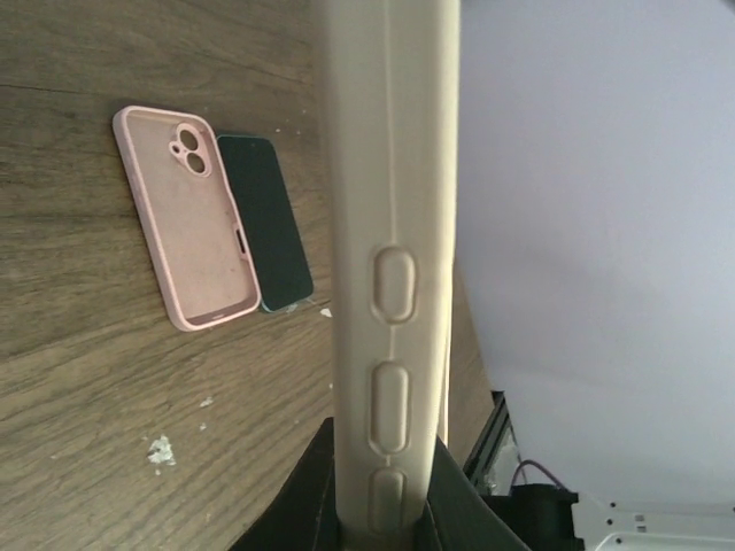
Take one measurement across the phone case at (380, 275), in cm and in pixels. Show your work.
True span ≈ 1.1 cm
Edge pixels: (333, 275), (451, 275)
Span in pixels = 451 - 333 = 118 px
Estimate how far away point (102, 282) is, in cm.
25.9
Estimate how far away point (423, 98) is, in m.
0.04
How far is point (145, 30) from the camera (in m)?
0.32
